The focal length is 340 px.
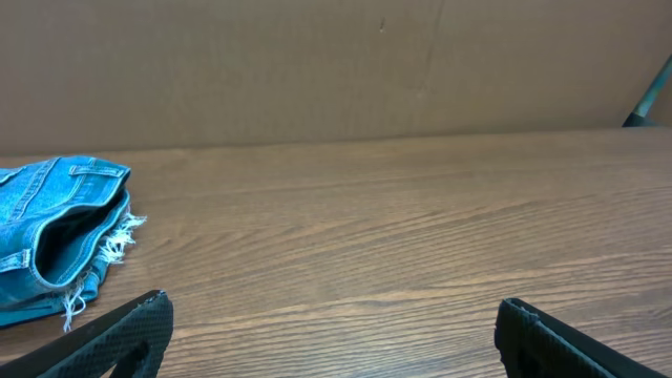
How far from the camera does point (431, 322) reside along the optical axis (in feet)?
0.98

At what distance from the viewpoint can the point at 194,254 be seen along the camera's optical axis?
356 mm

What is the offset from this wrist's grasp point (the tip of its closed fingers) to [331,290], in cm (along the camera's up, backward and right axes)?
(-6.2, -22.9, -0.5)

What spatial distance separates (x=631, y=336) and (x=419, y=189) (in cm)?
28.0

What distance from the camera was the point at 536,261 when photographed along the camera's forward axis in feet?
1.23

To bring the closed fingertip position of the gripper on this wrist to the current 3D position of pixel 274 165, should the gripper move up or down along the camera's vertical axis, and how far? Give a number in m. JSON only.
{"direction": "up", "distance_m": 0.073}

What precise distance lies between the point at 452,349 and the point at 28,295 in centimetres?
31.9

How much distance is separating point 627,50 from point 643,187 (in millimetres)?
348

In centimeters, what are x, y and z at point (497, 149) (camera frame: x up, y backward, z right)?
(7.8, -65.4, 30.7)

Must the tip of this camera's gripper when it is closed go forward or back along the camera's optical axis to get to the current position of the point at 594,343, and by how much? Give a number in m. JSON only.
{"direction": "back", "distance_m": 0.028}

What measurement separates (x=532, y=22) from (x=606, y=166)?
0.964ft

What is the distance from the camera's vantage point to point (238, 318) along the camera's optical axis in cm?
29.0

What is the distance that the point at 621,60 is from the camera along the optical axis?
2.363 feet

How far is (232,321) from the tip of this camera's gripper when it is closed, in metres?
0.23

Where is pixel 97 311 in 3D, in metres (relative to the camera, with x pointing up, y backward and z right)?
(-0.104, -0.289, -0.206)

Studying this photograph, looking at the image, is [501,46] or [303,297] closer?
[303,297]

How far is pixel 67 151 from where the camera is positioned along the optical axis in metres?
0.55

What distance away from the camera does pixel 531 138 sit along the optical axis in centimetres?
71.8

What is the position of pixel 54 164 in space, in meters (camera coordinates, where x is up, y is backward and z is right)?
(0.027, -0.360, -0.302)

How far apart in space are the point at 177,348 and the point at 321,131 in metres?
0.44

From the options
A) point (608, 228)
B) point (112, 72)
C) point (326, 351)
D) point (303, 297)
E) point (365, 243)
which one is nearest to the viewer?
point (326, 351)

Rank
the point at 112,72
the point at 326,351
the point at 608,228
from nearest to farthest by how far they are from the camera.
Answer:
the point at 326,351
the point at 608,228
the point at 112,72

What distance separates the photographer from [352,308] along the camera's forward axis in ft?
1.01

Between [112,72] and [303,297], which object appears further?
[112,72]

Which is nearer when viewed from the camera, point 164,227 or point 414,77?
point 164,227

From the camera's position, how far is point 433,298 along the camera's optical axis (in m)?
0.32

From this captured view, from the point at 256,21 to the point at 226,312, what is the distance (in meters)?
0.41
